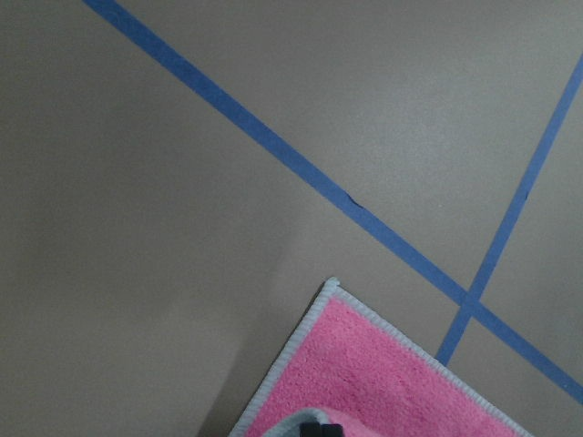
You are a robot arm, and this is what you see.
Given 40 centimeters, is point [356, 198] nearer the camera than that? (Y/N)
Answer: Y
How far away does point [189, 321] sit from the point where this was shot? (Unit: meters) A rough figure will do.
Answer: roughly 0.20 meters
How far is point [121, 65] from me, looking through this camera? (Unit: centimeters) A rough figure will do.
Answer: roughly 20 centimeters
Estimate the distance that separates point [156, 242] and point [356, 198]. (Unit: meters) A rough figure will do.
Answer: roughly 0.11 meters
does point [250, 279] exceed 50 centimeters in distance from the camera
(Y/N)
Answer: N
